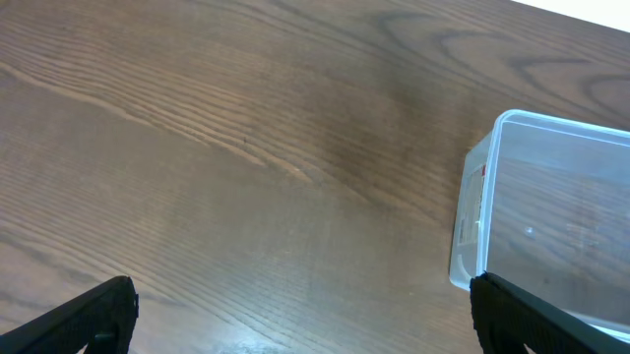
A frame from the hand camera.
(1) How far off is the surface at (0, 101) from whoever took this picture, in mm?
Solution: Roughly 423 millimetres.
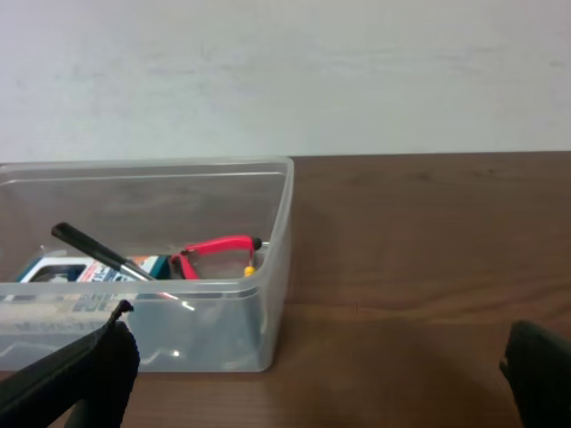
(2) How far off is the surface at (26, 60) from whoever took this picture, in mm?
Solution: Roughly 612 millimetres.
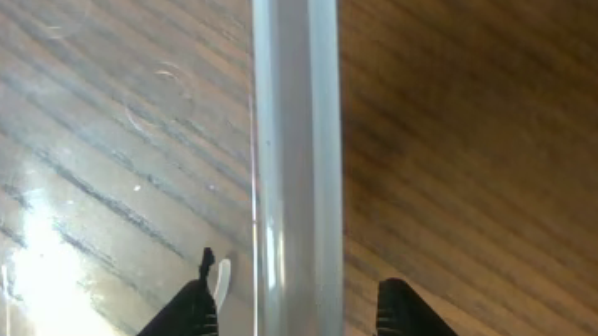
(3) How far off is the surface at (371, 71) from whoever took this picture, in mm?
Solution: Roughly 147 millimetres.
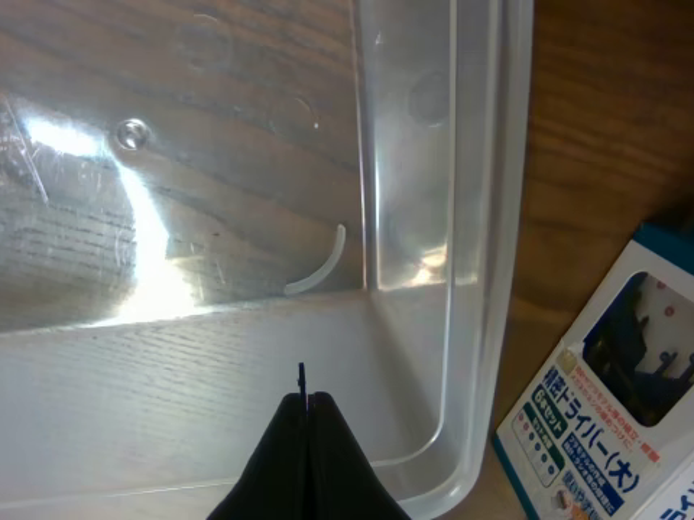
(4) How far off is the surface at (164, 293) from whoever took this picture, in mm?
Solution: Roughly 198 millimetres.
